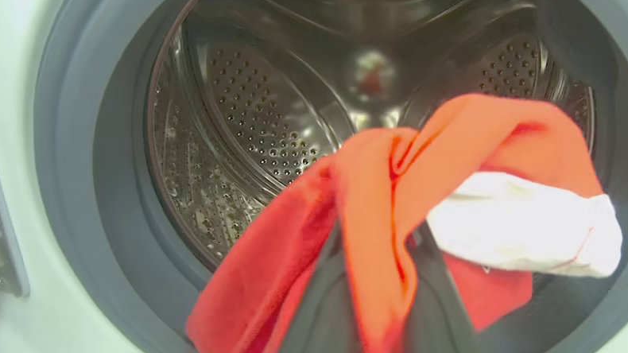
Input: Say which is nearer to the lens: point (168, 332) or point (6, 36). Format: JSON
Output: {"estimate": "point (6, 36)"}
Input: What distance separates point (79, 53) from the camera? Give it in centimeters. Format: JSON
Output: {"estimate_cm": 17.1}
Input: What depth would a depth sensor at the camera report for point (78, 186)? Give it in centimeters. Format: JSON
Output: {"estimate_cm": 20.3}
